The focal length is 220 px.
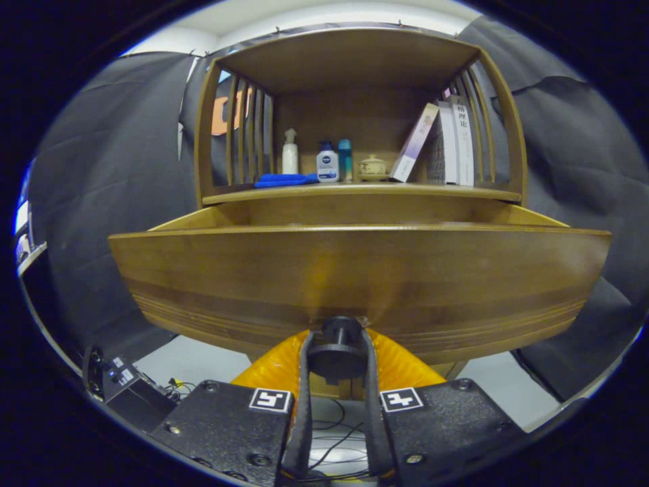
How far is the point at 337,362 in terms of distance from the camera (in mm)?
100

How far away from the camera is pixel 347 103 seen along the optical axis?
0.520 meters

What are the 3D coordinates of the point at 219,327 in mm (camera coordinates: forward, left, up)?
(175, 102, -90)

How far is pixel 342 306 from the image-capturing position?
143mm

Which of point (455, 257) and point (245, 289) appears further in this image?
point (245, 289)

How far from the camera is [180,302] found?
0.573ft

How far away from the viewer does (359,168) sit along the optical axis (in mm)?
542

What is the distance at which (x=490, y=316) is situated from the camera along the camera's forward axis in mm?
128

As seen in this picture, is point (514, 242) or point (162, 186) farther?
point (162, 186)

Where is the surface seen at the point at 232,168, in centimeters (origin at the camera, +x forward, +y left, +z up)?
(42.1, 20.4, 18.7)

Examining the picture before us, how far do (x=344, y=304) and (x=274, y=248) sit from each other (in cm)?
6.2

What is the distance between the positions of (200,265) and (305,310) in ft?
0.300

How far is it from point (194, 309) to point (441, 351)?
0.232 m

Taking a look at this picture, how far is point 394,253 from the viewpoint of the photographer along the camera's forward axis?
0.405ft

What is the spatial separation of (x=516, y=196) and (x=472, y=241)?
24.4 cm

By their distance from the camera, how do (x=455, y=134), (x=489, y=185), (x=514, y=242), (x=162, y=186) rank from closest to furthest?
(x=514, y=242)
(x=489, y=185)
(x=455, y=134)
(x=162, y=186)

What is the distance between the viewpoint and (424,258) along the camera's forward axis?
0.397 ft
